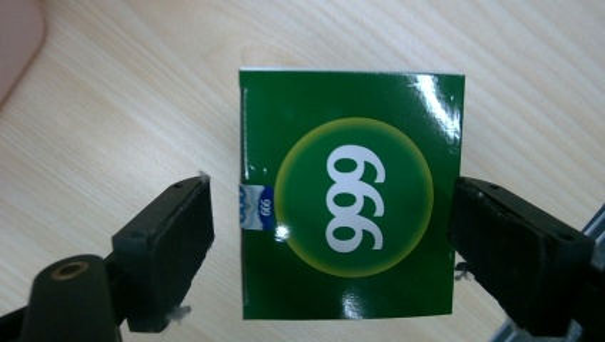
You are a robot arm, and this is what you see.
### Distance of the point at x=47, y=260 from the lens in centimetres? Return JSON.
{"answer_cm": 17.8}

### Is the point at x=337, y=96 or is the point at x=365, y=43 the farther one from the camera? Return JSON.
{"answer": "point at x=365, y=43"}

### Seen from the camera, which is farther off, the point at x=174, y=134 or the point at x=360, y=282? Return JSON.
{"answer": "point at x=174, y=134"}

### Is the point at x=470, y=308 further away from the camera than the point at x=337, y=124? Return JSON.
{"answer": true}

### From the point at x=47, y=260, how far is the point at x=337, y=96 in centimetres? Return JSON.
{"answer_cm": 19.2}

